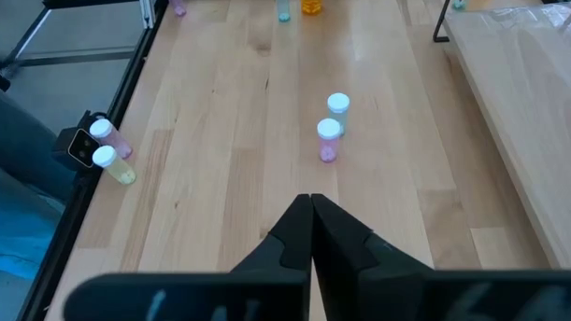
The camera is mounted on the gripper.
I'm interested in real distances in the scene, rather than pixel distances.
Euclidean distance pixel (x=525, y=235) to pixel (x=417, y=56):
301 mm
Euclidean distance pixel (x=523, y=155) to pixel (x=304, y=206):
341 mm
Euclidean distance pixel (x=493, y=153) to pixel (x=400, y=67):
188 mm
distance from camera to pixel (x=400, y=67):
473 mm
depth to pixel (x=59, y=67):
1980 mm
